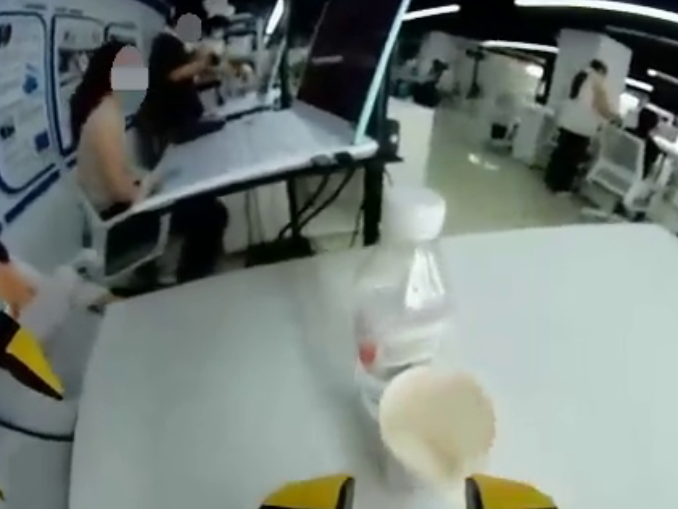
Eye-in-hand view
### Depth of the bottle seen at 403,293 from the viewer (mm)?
173 mm

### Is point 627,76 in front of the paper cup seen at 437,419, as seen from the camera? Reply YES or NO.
NO

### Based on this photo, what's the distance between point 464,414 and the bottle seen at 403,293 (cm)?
7.8 cm

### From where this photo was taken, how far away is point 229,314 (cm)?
36.0 cm

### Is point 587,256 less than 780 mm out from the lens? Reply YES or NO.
YES

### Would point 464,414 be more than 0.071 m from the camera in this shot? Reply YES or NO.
YES

